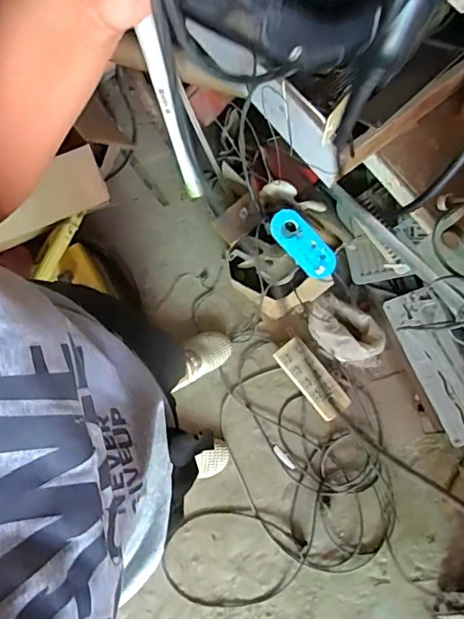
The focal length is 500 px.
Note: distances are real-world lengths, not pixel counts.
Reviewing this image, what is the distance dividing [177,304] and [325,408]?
491mm

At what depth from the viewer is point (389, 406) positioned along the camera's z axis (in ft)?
4.425

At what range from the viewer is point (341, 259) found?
139.0cm

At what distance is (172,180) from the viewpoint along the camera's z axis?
146.1 cm

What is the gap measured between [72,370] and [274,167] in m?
0.945

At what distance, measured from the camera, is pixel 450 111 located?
3.165ft

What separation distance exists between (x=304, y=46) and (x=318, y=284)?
1.012 meters

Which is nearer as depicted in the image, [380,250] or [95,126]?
[95,126]

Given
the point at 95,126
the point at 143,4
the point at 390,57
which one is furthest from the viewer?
the point at 95,126

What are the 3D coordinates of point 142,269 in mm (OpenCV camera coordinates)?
(-266, -118, 1488)

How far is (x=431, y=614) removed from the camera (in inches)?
48.59

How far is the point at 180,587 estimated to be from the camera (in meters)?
1.285

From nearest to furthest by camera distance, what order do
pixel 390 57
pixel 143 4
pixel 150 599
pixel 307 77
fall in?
pixel 143 4 → pixel 390 57 → pixel 307 77 → pixel 150 599

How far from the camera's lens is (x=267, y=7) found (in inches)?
10.27

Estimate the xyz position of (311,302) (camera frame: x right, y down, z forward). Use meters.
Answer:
(0.207, -0.019, 1.328)

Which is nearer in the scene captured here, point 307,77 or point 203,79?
point 307,77

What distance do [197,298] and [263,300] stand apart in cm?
23.6

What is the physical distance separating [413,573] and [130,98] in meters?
1.551

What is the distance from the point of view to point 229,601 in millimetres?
1282

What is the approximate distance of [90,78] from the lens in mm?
282

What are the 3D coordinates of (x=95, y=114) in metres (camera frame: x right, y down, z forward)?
(-0.319, -0.453, 1.158)

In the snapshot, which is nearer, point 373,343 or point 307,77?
point 307,77

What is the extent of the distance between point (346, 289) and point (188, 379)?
0.483 meters
